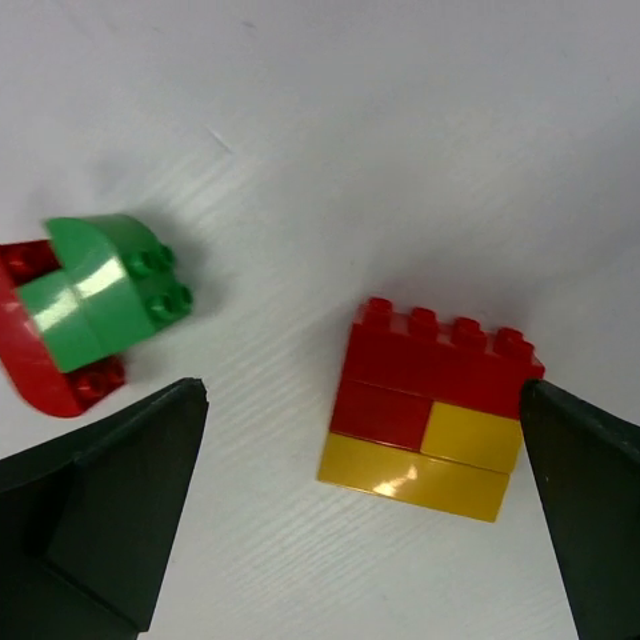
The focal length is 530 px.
Relative to the jaws, the side-to-side position of the green lego at (131, 296) is 72 mm left.
From the end effector fingertips to the red lego at (4, 267) it is 122 mm.
The lateral move that lines the hand up with the yellow lego at (371, 467) is 4 mm right.
Measured along the approach axis, the fingertips are short of the green lego at (131, 296) by 31 mm.
